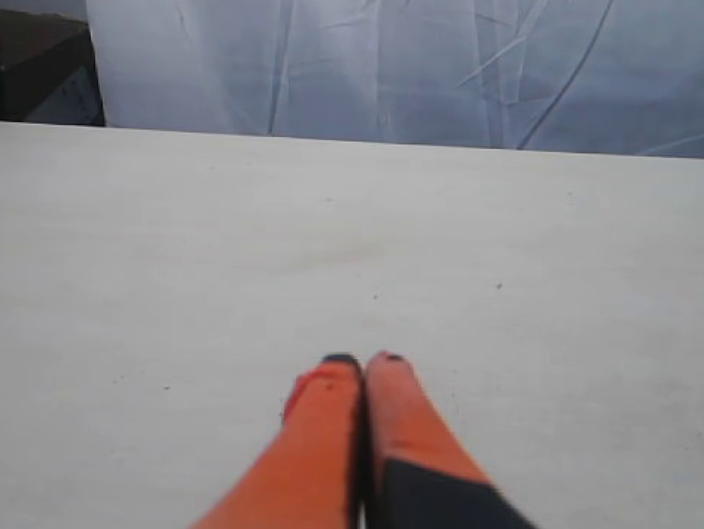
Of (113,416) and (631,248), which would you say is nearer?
(113,416)

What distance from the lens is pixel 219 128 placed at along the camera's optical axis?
2.719 feet

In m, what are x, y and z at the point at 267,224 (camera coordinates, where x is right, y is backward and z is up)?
(-0.065, -0.558, 0.031)

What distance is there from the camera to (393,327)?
0.456m

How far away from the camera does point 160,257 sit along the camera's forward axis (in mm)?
516

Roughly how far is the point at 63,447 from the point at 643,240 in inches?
16.47

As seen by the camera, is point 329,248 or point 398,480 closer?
point 398,480

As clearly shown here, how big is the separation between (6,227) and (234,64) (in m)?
0.335

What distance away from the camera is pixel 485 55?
77.7 centimetres

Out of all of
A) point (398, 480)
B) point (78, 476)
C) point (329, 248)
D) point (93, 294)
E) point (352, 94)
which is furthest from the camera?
point (352, 94)

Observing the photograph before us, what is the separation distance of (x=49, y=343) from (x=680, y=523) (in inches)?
13.58

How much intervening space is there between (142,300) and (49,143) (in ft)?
0.916

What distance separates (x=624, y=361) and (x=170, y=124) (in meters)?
0.576

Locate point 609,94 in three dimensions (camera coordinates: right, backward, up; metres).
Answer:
(0.281, -0.789, 0.185)

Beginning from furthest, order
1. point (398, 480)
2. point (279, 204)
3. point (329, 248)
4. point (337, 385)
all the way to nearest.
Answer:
1. point (279, 204)
2. point (329, 248)
3. point (337, 385)
4. point (398, 480)

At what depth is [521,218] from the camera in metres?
0.576

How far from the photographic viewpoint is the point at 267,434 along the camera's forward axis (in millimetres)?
380

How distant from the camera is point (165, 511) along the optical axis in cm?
34.1

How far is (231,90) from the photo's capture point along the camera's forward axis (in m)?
0.805

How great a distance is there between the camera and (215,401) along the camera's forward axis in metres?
0.398

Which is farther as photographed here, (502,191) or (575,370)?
(502,191)

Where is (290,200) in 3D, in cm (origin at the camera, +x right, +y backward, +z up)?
(-5.0, -59.2, 5.2)

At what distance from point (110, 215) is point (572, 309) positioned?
34.4 centimetres
